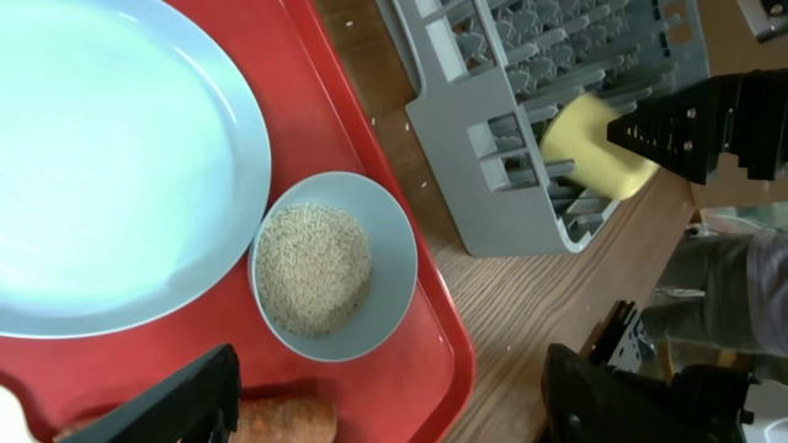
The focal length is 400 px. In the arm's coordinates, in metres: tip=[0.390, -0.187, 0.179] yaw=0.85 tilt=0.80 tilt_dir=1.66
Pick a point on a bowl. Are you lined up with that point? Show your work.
Bowl: pixel (342, 190)
Going straight down, the gripper lands at: (216, 295)
Gap right in the image ≈ 0.075 m
Gap up in the image ≈ 0.072 m
Image right, in the arm's axes = (cos(yaw), sin(yaw)) = (cos(0.85), sin(0.85)) = (0.660, 0.751)
Image up, in the arm's axes = (-sin(yaw), cos(yaw)) = (-0.751, 0.660)
Move = gap right · image right + gap up · image up = 0.075 · (0.660, 0.751) + 0.072 · (-0.751, 0.660) = (-0.005, 0.104) m
New position = tip + move = (0.390, -0.187) + (-0.005, 0.104) = (0.385, -0.083) m
Length of the move = √((-0.005)² + 0.104²) = 0.104 m
Lined up (within 0.02 m)? 0.104 ≥ 0.02, so no
